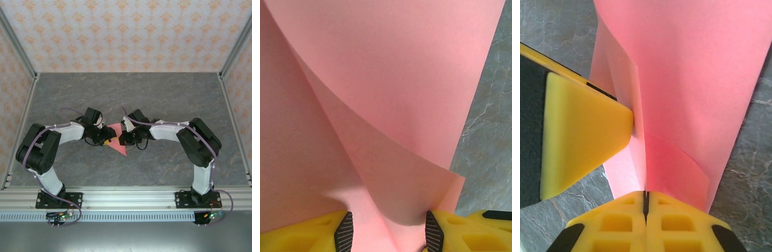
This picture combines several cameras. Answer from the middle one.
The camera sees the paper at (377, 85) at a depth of 8 cm.
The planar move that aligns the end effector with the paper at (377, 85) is 0 cm to the left and 5 cm up.
